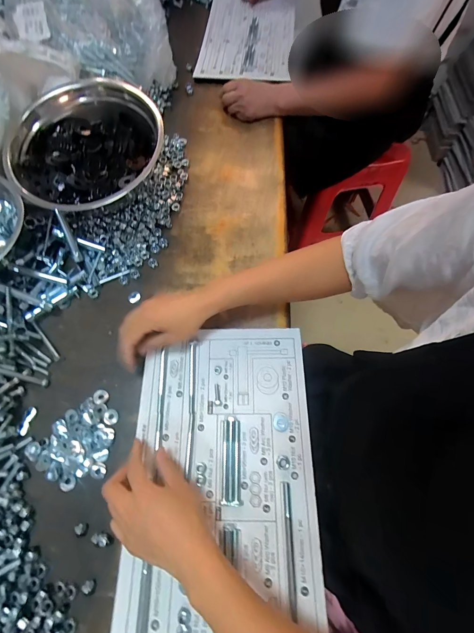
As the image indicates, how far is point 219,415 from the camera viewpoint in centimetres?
42.5

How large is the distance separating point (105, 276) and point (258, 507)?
42.1 cm

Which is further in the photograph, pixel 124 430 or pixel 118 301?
pixel 118 301

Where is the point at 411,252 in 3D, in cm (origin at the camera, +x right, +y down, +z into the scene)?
(17.6, -6.5, 30.2)

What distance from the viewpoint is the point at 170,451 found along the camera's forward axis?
0.407m

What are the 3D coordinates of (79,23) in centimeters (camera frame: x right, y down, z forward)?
(-31.2, -57.7, 57.0)

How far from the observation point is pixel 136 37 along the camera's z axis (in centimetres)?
58.6

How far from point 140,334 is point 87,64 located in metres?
0.584

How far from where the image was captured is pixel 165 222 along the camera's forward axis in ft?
1.804

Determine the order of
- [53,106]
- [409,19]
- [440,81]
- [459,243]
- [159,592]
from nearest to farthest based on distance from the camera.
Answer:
[459,243]
[159,592]
[53,106]
[409,19]
[440,81]

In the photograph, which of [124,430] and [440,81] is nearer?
[124,430]

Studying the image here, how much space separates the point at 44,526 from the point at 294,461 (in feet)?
1.076

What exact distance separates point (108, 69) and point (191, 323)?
57.9 centimetres

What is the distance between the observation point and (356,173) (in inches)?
37.30

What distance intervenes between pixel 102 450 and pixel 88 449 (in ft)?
0.067

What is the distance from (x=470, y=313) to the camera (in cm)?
25.6

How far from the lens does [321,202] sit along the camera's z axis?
4.394ft

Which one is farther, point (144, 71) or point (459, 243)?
point (144, 71)

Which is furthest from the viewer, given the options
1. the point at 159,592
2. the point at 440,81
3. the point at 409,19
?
the point at 440,81

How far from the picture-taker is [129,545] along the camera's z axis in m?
0.323

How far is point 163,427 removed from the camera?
42.1 centimetres

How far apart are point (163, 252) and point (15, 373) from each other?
28.9 centimetres

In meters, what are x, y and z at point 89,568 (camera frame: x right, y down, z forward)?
(-0.179, 0.304, 0.364)
